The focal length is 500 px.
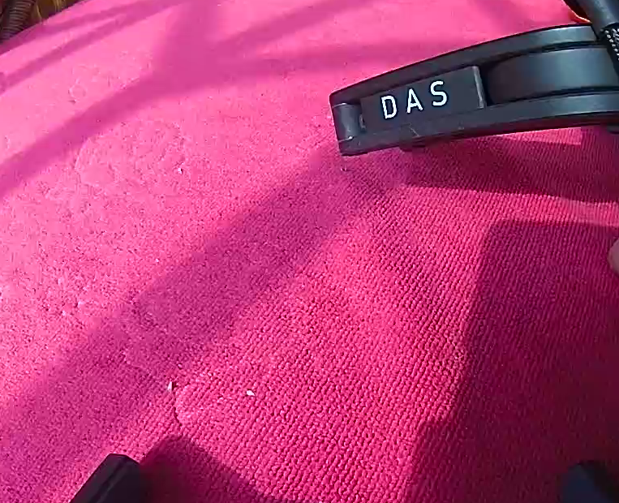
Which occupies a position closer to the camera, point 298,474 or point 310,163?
point 298,474

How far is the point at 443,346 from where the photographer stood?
0.129m

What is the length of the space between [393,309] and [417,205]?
46 millimetres

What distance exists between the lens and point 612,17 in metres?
0.071

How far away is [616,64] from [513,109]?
2.4 cm

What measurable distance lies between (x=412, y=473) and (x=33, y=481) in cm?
9.8

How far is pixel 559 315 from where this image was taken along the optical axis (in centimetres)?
13.3

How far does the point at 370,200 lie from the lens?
171 millimetres

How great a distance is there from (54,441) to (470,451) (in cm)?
10.8

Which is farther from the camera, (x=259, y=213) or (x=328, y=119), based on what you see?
(x=328, y=119)

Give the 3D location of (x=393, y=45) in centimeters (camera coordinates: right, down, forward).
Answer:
(4.5, -11.9, 26.5)

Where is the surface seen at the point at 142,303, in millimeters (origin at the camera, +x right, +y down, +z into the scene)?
(-51, 15, 146)

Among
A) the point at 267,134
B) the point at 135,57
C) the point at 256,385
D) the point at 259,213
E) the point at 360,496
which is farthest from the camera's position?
the point at 135,57

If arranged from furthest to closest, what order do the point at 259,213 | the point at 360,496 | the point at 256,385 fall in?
the point at 259,213 → the point at 256,385 → the point at 360,496

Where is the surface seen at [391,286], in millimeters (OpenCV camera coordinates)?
(24, 10, 144)

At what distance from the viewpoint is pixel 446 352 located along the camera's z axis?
5.01 inches

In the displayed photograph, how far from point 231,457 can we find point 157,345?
4.1 cm

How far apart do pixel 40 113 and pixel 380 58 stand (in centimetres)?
19.1

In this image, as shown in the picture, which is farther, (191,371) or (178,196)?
(178,196)

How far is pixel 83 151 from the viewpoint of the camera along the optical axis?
21.1 cm

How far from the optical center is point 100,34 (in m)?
0.329

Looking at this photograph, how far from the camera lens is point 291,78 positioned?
0.240 meters

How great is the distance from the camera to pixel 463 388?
0.119 meters
